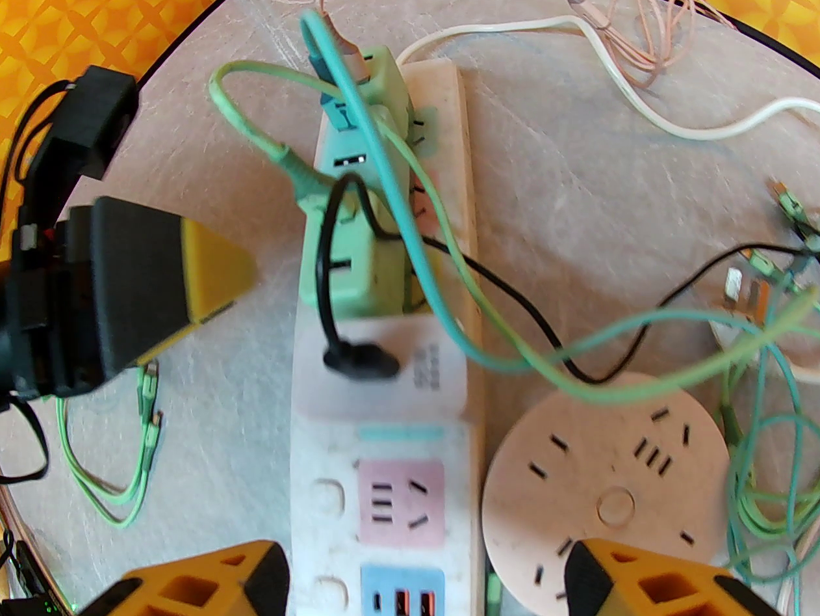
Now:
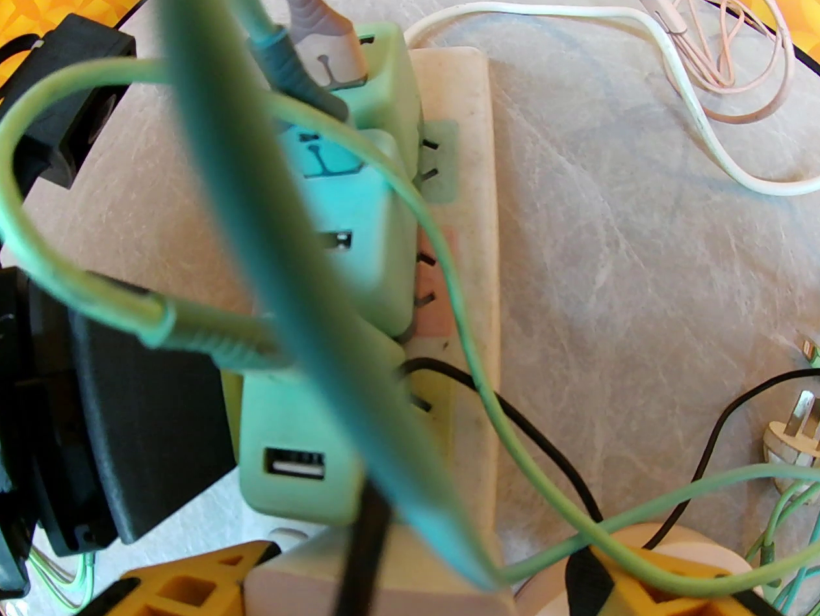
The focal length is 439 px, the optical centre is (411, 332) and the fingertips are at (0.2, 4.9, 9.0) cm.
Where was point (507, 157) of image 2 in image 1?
[489, 131]
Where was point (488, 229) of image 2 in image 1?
[458, 167]
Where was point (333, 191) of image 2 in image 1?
[355, 135]
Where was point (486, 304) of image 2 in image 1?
[459, 209]
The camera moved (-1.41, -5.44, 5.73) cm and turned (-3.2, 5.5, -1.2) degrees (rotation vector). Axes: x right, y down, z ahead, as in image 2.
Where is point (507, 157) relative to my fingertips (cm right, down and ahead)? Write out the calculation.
In image 1: (489, 131)
Lens distortion: small
Corrected for the turn = (489, 131) rotated by (3.2, -5.5, 1.2) degrees = (452, 105)
Parallax in x = 452 - 507 = -55 px
Pixels from centre = 452 - 411 = 41 px
Depth = (focal length * move right - pixels from centre * move ahead) / parallax = (439 * (-1.41) - 41 * 5.73) / (-55) = (-618.99 - 234.93) / (-55) = -853.92 / (-55) = 15.5 cm
Right of the camera ≈ 3.7 cm
Down from the camera ≈ -6.7 cm
Offset = (right, down, depth) - fingertips = (3.7, -6.7, 15.5) - (0.2, 4.9, 9.0) = (3.5, -11.6, 6.5) cm
Between the fingers? no
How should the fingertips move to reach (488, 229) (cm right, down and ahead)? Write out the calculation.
In image 1: (458, 167)
Lens distortion: too large to triangulate
Estimated depth ≈ 14.3 cm
Right of the camera ≈ 2.6 cm
Down from the camera ≈ -3.5 cm
Offset = (right, down, depth) - fingertips = (2.6, -3.5, 14.3) - (0.2, 4.9, 9.0) = (2.4, -8.4, 5.3) cm
Between the fingers? no
